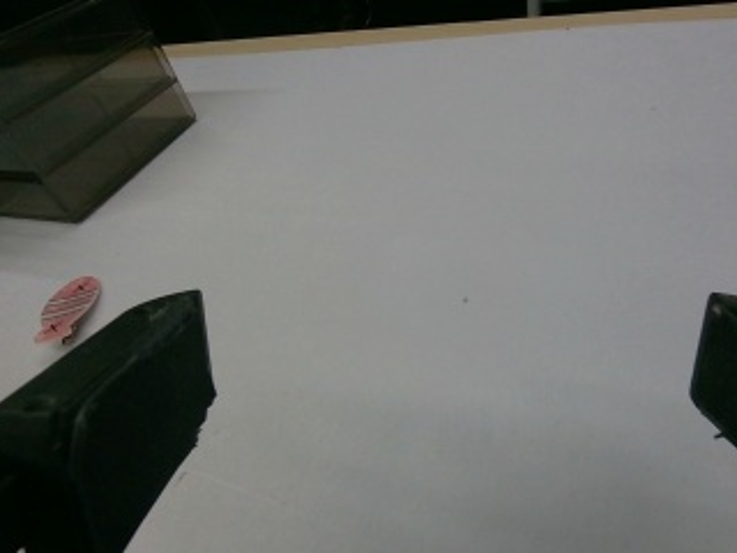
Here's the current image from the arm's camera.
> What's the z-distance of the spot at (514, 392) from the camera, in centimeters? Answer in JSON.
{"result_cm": 17.0}
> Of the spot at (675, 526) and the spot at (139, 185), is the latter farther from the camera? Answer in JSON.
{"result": true}
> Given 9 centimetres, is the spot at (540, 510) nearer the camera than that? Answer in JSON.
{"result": false}
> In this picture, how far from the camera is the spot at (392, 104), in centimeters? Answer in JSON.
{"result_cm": 34.7}
